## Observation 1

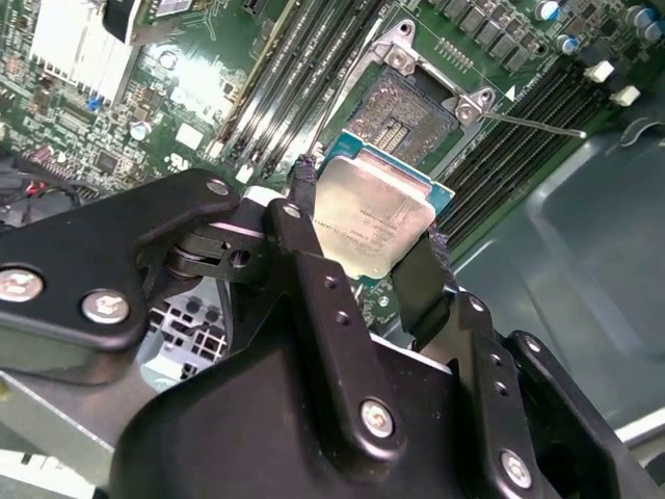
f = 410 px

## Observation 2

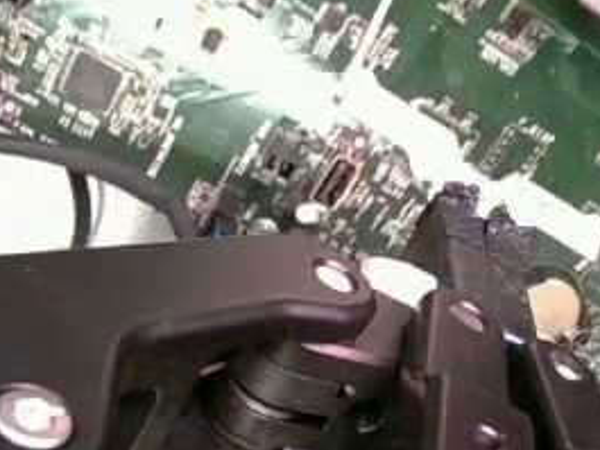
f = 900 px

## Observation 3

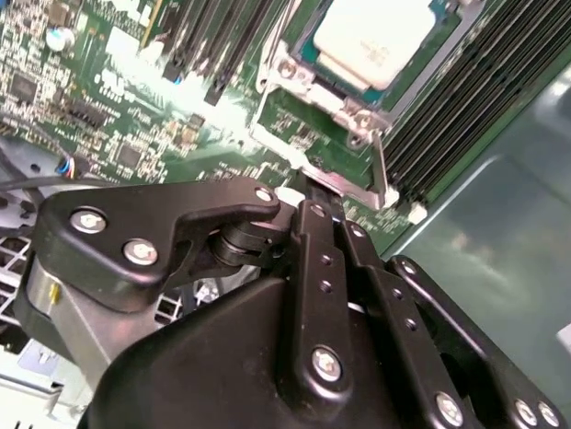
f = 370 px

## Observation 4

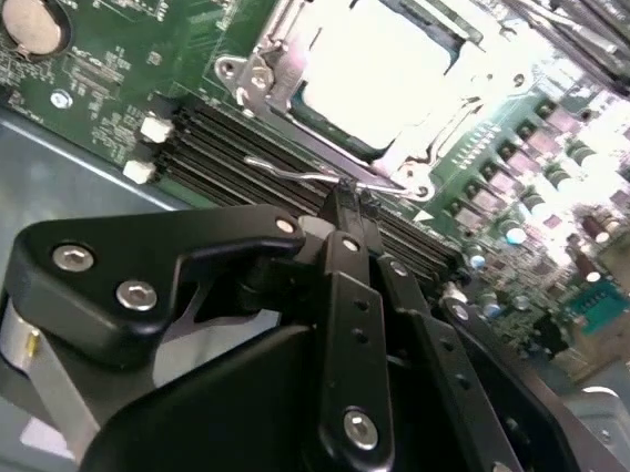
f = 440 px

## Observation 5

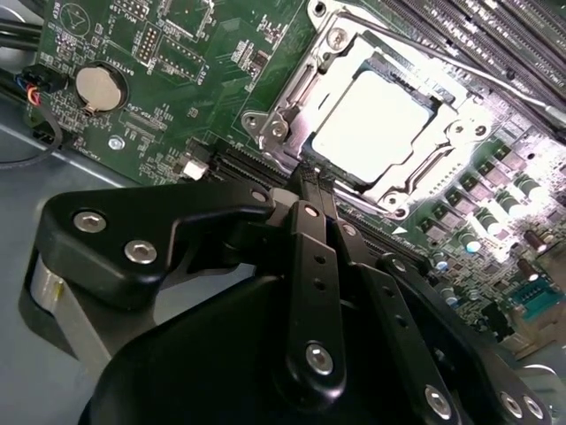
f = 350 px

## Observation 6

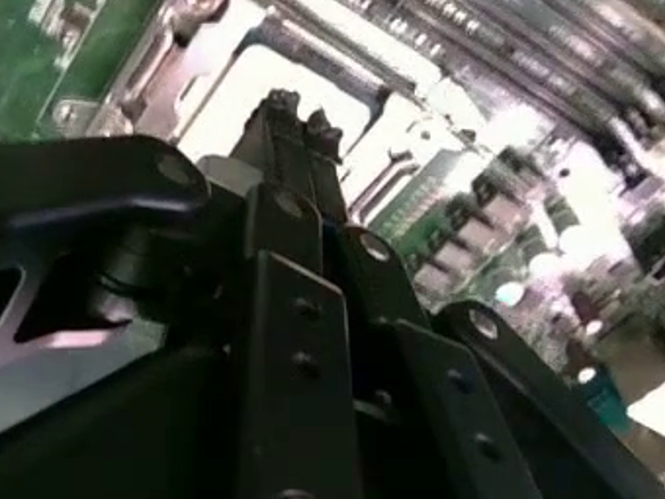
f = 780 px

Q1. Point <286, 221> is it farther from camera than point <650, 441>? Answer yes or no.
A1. No

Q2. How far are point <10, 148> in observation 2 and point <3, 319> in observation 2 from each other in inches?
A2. 5.7 inches

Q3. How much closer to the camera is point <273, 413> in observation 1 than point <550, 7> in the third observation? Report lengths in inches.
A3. 3.9 inches

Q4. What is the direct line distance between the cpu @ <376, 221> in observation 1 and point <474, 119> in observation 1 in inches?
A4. 4.6 inches

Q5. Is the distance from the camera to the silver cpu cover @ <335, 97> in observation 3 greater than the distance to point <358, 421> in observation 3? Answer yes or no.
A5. Yes

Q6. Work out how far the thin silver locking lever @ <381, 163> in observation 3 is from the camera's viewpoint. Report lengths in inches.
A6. 7.5 inches

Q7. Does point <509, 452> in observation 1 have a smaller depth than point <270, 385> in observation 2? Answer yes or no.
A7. Yes

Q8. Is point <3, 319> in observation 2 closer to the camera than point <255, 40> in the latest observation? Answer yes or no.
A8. Yes

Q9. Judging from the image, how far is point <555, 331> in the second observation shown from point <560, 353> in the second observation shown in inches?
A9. 4.1 inches

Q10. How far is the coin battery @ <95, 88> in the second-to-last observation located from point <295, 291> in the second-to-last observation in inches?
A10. 5.4 inches

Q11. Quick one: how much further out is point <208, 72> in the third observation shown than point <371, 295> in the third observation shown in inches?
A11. 2.9 inches

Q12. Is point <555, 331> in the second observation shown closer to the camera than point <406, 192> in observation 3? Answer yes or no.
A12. No

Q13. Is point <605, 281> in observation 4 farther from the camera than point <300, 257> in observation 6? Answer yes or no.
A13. Yes

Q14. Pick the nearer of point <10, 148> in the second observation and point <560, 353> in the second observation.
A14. Point <560, 353> in the second observation

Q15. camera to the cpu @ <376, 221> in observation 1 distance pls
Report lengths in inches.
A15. 5.8 inches

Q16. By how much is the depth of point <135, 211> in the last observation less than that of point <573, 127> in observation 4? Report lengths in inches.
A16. 2.8 inches

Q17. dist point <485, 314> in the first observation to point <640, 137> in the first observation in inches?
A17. 6.3 inches

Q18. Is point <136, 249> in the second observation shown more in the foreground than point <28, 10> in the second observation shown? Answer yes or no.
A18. Yes

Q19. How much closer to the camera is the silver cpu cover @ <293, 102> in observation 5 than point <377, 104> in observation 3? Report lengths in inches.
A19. 1.0 inches

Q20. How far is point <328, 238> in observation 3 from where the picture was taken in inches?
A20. 4.4 inches

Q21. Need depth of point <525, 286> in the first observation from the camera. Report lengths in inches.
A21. 8.6 inches

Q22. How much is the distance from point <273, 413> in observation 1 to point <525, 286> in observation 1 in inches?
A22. 7.5 inches

